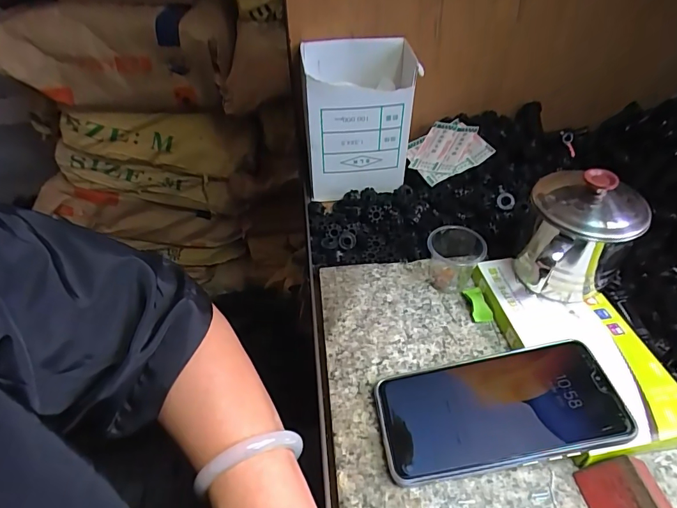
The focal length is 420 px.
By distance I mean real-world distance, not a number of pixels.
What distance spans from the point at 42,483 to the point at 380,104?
40.3cm

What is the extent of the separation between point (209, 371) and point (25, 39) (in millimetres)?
885

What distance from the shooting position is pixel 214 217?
1.249 m

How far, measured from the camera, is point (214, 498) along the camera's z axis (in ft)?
0.792

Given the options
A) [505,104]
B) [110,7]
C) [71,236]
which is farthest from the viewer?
[110,7]

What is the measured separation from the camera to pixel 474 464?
0.264 m

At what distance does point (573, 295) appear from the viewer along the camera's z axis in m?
0.350

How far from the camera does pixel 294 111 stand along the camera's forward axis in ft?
2.856

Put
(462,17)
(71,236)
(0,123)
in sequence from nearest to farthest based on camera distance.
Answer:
(71,236), (462,17), (0,123)

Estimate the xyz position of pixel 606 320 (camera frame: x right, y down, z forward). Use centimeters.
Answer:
(21.8, 5.4, 34.1)

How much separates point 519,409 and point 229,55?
0.809 m

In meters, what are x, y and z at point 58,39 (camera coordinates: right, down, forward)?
(-0.542, -0.416, 0.811)

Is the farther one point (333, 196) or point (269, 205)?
point (269, 205)

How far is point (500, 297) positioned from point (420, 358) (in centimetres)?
8.9

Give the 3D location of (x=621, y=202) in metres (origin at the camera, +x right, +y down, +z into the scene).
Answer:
(0.212, -0.039, 0.314)

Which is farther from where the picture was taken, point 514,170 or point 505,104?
point 505,104

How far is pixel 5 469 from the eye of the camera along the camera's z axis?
0.624 feet

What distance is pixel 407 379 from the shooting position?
31.4 cm

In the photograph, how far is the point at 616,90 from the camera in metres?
0.559

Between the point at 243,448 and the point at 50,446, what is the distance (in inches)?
3.86

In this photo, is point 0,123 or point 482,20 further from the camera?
point 0,123

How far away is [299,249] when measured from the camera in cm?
130.1

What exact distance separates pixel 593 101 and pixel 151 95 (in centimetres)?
82.2
